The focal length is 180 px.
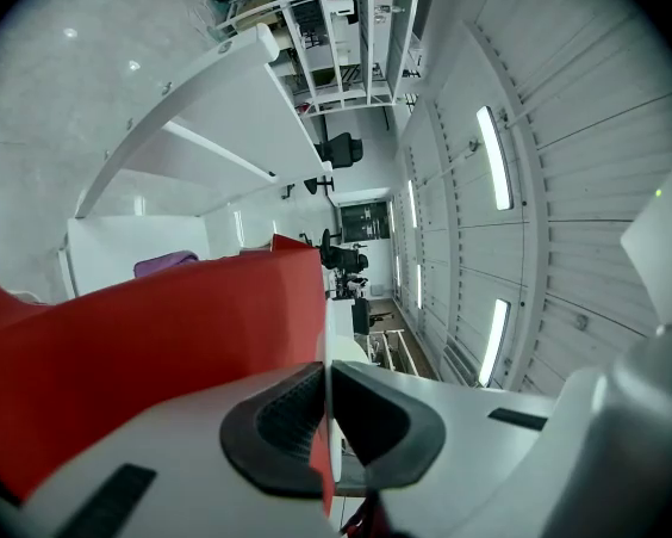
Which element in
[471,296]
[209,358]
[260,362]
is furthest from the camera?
[471,296]

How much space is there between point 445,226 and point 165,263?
4.132m

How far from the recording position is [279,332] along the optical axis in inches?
8.19

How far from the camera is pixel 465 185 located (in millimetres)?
2470

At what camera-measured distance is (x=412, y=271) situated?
15.551 feet

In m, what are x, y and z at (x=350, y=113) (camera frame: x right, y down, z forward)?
(0.483, -4.382, 4.242)

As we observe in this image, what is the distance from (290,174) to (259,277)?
27.5 cm

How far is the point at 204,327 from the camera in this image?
0.098 metres

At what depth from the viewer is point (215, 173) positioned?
0.244 meters

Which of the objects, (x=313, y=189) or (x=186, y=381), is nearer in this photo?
(x=186, y=381)

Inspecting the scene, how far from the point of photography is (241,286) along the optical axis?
0.472 feet

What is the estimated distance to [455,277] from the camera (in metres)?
3.034

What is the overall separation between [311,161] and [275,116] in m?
0.155

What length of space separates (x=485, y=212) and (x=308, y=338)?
2959 mm

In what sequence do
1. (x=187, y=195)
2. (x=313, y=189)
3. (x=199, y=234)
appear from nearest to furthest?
(x=187, y=195)
(x=199, y=234)
(x=313, y=189)

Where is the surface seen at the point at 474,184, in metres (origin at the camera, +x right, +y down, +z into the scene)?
(2.073, -1.265, 2.222)

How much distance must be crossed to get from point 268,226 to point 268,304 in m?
1.797

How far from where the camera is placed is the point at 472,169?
2188mm

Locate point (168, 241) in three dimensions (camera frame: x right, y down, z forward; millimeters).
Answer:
(-400, -71, 332)

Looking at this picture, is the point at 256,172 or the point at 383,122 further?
the point at 383,122

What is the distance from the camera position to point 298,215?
2.694 metres

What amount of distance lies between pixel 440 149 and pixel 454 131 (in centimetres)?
43.8

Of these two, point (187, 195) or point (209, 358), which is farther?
point (187, 195)
